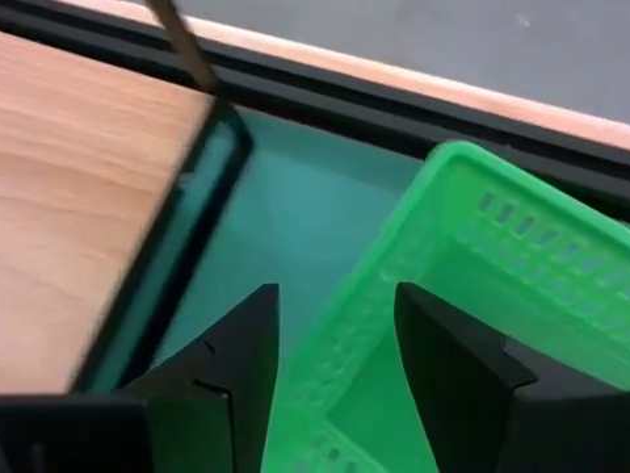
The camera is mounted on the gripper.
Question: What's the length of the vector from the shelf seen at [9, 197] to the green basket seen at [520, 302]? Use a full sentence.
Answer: A string stretched from the shelf seen at [9, 197] to the green basket seen at [520, 302] would measure 7.8 inches.

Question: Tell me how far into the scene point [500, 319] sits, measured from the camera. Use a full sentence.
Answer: Point [500, 319] sits 6.4 inches from the camera.

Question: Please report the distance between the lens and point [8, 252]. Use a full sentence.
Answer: The estimated depth of point [8, 252] from the camera is 6.1 inches.

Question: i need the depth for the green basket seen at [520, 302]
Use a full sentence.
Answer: From the viewpoint of this photo, the green basket seen at [520, 302] is 6.4 inches away.

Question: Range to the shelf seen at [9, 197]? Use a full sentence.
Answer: From the viewpoint of this photo, the shelf seen at [9, 197] is 6.4 inches away.

